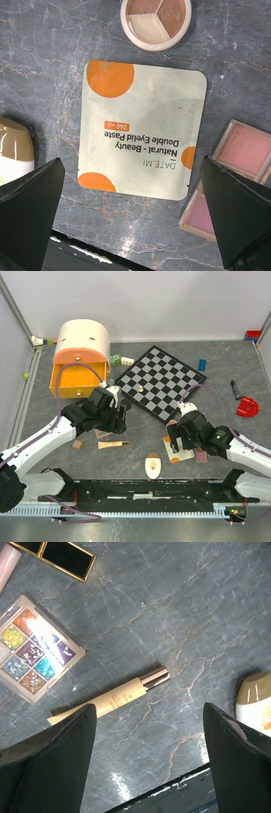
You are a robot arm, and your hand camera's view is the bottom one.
Question: What's the horizontal offset of the eyeshadow palette at 24,649 from the tool tip in this view in centimeters?
Answer: left: 11.0

Question: What distance along the pointing axis separates the jaws from the eyeshadow palette at 24,649 in centimeters? Leave out the unit.
Answer: 7.6

